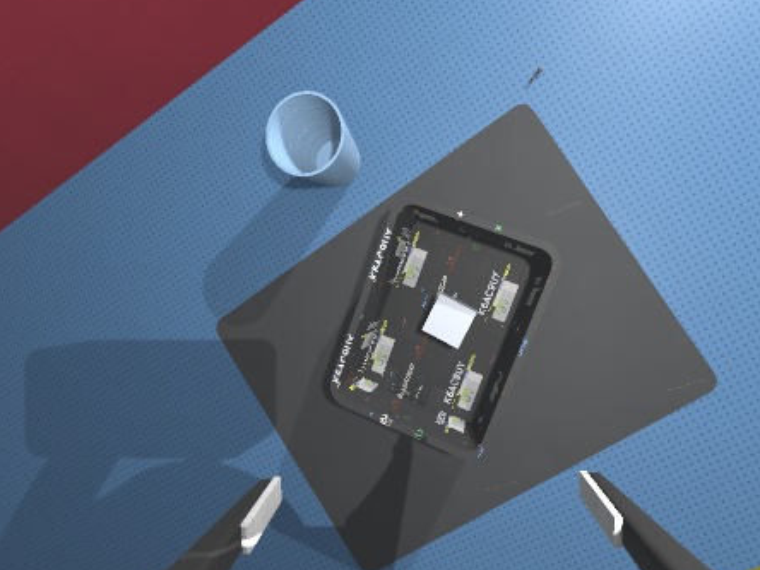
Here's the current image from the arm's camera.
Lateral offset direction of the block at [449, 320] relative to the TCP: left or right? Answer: right
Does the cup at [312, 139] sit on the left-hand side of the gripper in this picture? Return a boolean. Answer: true
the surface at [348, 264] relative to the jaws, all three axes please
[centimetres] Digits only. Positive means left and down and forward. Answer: 9.5, -6.7, 36.0
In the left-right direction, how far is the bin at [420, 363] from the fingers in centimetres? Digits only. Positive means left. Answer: 0.6
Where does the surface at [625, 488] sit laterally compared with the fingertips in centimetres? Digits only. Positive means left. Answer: -22.3
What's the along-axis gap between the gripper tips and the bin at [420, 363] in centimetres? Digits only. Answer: 33.6
